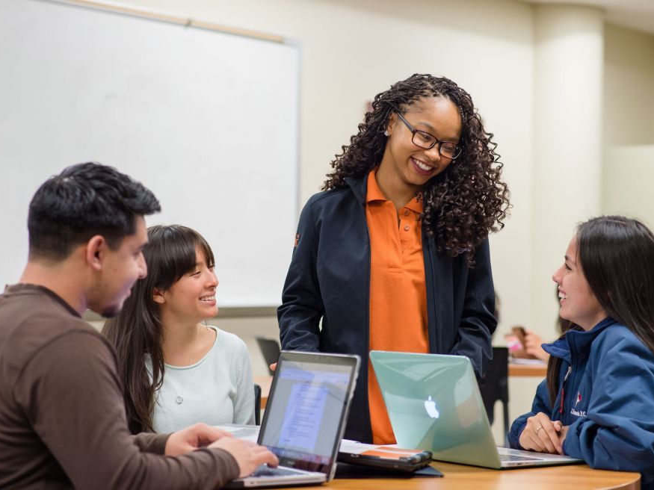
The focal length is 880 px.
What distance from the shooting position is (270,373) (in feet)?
15.2

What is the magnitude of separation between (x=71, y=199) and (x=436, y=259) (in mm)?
1030

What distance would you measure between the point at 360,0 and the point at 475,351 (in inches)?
135

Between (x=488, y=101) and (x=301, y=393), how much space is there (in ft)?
14.4

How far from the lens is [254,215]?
15.2 feet

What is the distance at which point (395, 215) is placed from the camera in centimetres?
225

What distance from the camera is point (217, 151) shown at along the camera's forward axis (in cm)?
451

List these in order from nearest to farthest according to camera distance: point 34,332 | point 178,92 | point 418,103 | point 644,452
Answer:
point 34,332 → point 644,452 → point 418,103 → point 178,92

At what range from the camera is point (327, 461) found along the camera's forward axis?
1.60m

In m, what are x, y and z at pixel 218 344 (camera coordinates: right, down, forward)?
(-0.31, 0.28, 2.50)

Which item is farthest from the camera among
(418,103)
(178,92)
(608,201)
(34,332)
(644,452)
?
(608,201)

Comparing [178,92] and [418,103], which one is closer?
[418,103]

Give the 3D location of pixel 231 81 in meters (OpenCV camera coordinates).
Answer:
(-0.50, -0.85, 4.57)

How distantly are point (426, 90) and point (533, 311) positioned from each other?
408 cm

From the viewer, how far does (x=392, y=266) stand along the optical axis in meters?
2.19

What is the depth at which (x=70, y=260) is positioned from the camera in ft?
4.74

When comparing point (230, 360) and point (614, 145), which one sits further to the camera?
point (614, 145)

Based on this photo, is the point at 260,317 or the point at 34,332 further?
the point at 260,317

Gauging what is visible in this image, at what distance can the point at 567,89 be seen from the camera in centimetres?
587

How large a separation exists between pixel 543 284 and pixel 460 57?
1634 millimetres

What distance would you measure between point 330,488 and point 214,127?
3.16 m

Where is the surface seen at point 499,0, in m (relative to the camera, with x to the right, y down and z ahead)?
(1.14, -1.62, 5.82)

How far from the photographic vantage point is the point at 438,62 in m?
5.52
